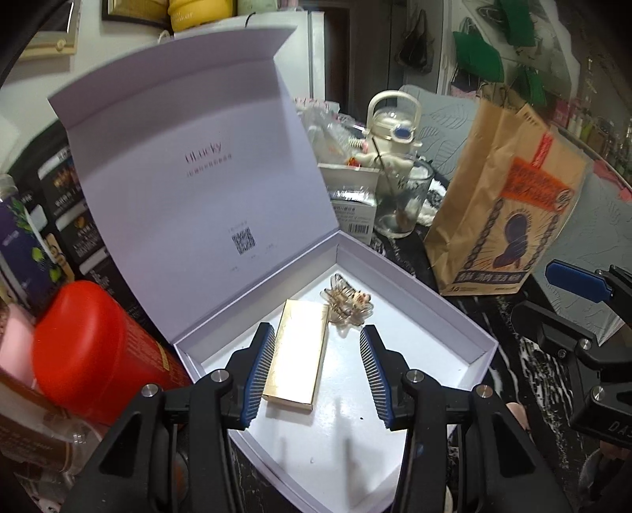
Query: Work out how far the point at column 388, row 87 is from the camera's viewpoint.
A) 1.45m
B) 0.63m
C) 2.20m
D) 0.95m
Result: C) 2.20m
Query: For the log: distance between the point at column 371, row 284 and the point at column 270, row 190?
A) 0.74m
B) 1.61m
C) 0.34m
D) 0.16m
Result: D) 0.16m
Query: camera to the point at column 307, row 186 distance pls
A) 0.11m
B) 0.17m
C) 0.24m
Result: C) 0.24m
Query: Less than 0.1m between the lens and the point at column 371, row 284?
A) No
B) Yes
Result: A) No
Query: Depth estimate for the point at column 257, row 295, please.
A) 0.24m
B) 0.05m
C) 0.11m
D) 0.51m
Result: A) 0.24m
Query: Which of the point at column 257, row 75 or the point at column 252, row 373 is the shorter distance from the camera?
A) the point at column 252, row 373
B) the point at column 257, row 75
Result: A) the point at column 252, row 373
